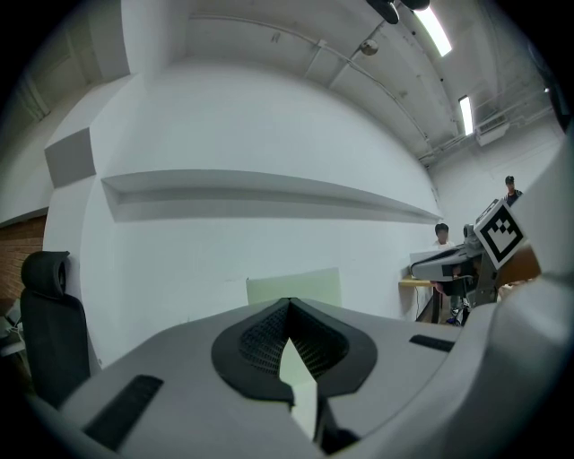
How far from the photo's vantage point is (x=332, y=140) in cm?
83.0

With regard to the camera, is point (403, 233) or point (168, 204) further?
point (403, 233)

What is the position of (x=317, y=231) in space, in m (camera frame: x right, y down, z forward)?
(0.182, 0.012, 0.789)

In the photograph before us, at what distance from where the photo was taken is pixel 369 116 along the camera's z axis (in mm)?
1565

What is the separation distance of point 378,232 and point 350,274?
21.06 inches

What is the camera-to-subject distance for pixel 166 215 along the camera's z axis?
49.1 centimetres

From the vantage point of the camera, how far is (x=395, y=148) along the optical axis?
1.621 meters

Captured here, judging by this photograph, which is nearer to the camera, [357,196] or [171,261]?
[171,261]

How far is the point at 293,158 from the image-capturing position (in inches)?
24.95

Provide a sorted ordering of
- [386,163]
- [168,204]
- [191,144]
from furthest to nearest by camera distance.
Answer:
[386,163], [168,204], [191,144]

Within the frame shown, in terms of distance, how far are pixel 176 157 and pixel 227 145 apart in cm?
22.0

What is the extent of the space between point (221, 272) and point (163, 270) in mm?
255

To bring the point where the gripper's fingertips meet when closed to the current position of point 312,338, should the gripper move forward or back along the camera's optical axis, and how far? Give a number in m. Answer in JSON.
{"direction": "back", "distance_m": 0.028}

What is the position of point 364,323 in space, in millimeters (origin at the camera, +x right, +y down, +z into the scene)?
(48, 58, 67)

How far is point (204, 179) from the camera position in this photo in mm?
518

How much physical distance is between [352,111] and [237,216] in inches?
72.70

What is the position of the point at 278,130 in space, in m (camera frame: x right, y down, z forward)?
(-0.048, -0.549, 0.645)

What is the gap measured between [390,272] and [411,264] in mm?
271

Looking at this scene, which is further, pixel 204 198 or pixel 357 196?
pixel 357 196

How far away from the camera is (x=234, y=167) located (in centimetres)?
50.0

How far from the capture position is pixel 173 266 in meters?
0.463

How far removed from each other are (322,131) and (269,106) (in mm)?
397

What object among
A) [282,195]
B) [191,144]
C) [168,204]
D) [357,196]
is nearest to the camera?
[191,144]

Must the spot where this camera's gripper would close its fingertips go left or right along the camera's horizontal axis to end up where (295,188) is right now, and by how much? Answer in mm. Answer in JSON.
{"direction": "right", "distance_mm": 38}

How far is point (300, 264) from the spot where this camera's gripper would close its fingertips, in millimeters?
605

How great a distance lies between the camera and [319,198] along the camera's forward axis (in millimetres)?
857

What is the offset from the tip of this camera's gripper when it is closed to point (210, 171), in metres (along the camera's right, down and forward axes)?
(-0.315, -0.287, 0.364)
